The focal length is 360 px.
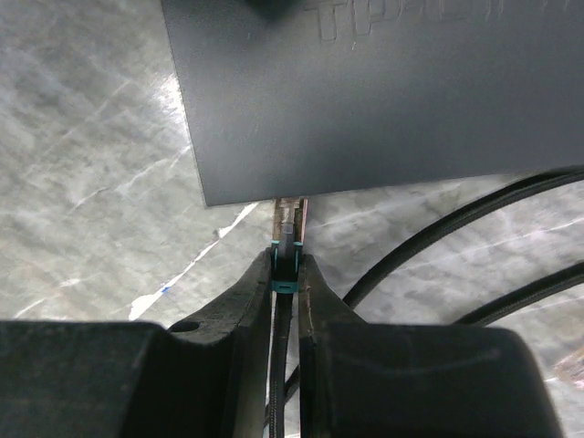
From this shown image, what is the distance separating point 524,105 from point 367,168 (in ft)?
0.189

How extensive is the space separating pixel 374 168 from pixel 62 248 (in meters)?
0.140

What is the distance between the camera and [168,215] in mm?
150

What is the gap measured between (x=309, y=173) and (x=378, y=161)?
1.00 inches

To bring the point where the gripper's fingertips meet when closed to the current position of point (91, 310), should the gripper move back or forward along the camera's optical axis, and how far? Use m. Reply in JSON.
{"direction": "forward", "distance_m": 0.020}

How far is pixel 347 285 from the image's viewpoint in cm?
15.3

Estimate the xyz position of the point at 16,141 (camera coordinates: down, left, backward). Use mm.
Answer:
(-31, 115, -145)

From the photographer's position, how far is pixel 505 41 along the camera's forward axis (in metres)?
0.117

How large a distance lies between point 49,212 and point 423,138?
15.7cm

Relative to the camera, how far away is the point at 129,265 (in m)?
0.159

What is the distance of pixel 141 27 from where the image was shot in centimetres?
12.7

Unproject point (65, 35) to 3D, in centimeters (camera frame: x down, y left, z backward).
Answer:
(-6.6, 8.5, -13.0)

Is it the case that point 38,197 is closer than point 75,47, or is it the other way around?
point 75,47

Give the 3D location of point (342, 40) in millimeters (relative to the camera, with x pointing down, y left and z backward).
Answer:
(-59, -15, -119)

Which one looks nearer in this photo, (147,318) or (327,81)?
(327,81)

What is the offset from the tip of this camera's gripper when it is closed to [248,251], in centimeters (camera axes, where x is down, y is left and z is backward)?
(-0.4, 1.6, -0.3)

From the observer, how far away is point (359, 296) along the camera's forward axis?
6.00 inches

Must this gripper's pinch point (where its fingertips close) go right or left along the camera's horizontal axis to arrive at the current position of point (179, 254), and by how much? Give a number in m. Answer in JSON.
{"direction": "left", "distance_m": 0.046}

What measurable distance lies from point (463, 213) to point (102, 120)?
14.5 cm

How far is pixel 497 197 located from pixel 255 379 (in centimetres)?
11.4

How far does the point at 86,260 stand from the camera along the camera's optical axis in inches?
6.31

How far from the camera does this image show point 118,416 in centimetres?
2.9

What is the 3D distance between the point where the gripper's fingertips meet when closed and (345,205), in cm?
3.4

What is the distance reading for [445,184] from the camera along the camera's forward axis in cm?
13.6
